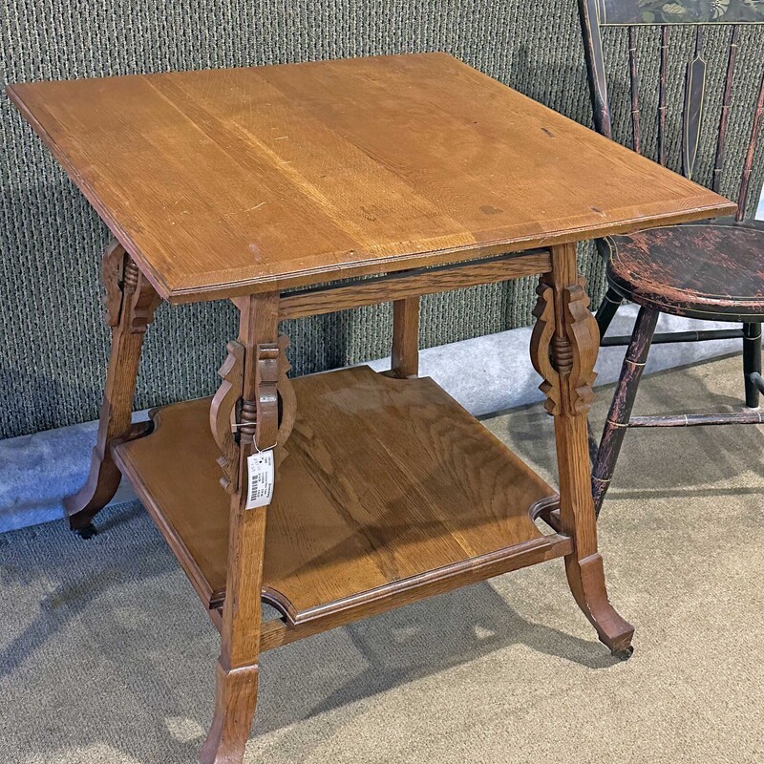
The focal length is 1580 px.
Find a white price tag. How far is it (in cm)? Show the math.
Location: (260, 479)
Endpoints: (255, 508), (263, 451)
Span in the image = √((263 − 255)² + (508 − 451)²) = 58 px
Real span ≈ 6.9 cm
Distance = focal length × real span ÷ span in the image = 1580 × 6.9 ÷ 58 = 188.0 cm
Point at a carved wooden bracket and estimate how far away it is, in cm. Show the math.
Location: (253, 413)
Endpoints: (228, 493), (282, 334)
Span in the image = √((282 − 228)² + (493 − 334)²) = 168 px
Real span ≈ 19.8 cm
Distance = focal length × real span ÷ span in the image = 1580 × 19.8 ÷ 168 = 186.2 cm
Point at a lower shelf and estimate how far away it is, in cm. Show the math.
Location: (351, 497)
Endpoints: (137, 493), (550, 504)
Span in the image = √((550 − 137)² + (504 − 493)²) = 413 px
Real span ≈ 58.2 cm
Distance = focal length × real span ÷ span in the image = 1580 × 58.2 ÷ 413 = 222.7 cm
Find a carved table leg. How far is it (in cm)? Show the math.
Location: (571, 410)
Endpoints: (554, 246), (614, 653)
Span in the image = √((614 − 554)² + (653 − 246)²) = 411 px
Real span ≈ 54.7 cm
Distance = focal length × real span ÷ span in the image = 1580 × 54.7 ÷ 411 = 210.3 cm
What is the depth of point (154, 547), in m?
2.501
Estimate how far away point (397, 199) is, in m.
1.867
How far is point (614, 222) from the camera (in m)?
1.853
